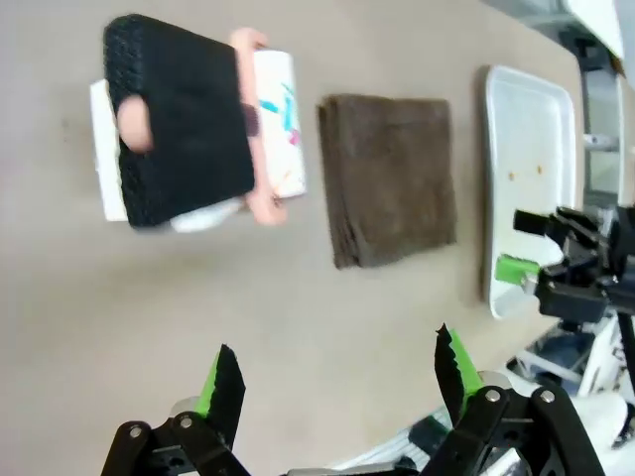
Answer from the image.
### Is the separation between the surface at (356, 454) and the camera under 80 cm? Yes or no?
Yes.

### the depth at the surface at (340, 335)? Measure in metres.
0.374

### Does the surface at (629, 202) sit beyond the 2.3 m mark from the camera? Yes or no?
No.

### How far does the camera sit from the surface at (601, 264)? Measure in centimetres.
22.9

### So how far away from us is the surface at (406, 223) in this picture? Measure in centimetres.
36.9

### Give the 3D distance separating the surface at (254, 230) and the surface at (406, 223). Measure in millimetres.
161

